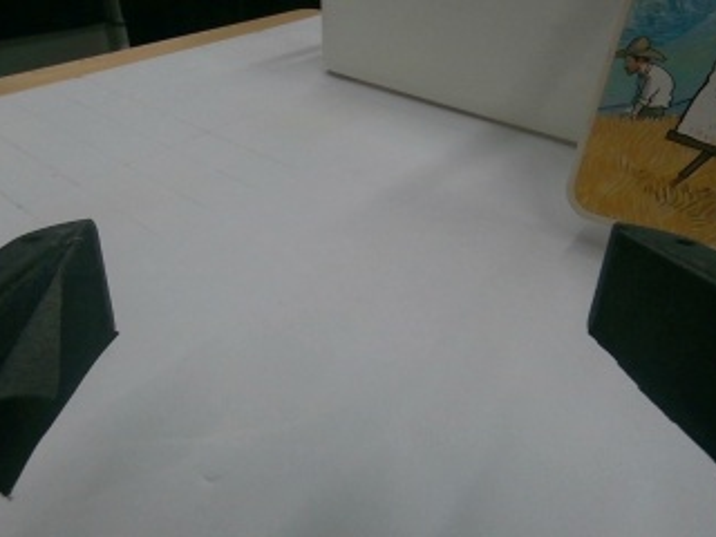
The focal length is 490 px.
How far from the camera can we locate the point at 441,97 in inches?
14.15

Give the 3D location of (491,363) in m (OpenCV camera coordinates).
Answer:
(0.049, 0.035, 0.182)

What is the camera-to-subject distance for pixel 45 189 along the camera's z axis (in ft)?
0.807

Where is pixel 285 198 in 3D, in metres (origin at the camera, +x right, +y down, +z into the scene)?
(-0.039, -0.038, 0.258)

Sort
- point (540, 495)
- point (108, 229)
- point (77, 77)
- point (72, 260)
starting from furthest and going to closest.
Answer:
point (77, 77)
point (108, 229)
point (540, 495)
point (72, 260)

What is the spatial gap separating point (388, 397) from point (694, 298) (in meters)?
0.106

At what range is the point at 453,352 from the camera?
0.185 m

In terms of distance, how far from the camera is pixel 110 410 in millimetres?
151

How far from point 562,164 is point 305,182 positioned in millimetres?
165

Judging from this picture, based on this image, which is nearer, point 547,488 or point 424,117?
point 547,488

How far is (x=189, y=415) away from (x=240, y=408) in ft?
0.054

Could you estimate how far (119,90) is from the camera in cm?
35.8

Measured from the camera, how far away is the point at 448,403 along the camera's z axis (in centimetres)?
16.6

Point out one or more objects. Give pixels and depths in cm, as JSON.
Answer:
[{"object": "yellow field", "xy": [641, 159], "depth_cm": 21.3}]

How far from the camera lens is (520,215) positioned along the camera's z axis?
0.264m

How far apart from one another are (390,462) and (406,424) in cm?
1.5

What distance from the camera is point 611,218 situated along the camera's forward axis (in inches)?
8.91

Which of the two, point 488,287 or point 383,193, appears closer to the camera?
point 488,287
